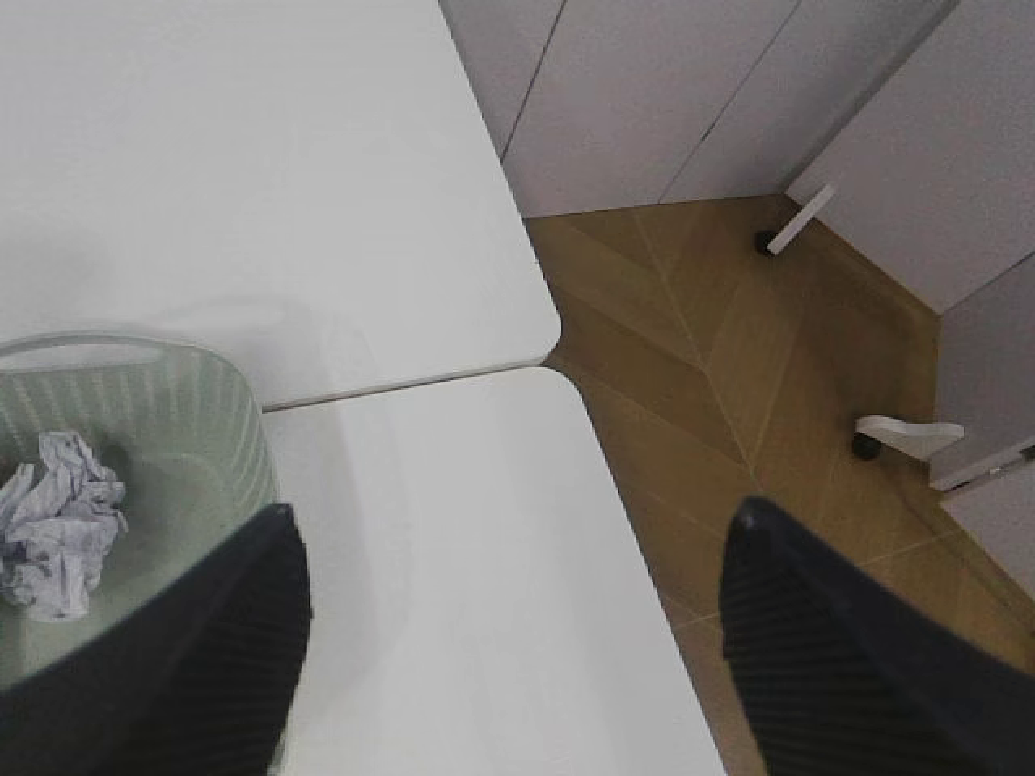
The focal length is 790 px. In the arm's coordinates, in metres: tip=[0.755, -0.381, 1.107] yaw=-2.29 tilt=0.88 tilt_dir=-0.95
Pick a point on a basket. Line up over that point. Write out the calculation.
Basket: pixel (193, 421)
Going straight down, the gripper lands at: (333, 662)
Error right in the image ~ -0.082 m
Error up in the image ~ 0.115 m
Image right, in the arm's axes = (cos(yaw), sin(yaw)) = (cos(-2.29), sin(-2.29)) = (-0.659, -0.752)
Image up, in the arm's axes = (-sin(yaw), cos(yaw)) = (0.752, -0.659)
Move = error right * image right + error up * image up = -0.082 * (-0.659, -0.752) + 0.115 * (0.752, -0.659) = (0.141, -0.014) m
Target = tip + move = (0.755, -0.381) + (0.141, -0.014) = (0.896, -0.395) m
Length of the move = sqrt(0.141**2 + (-0.014)**2) = 0.142 m
Lined up before moving (within 0.02 m)? 0.142 >= 0.02, so no
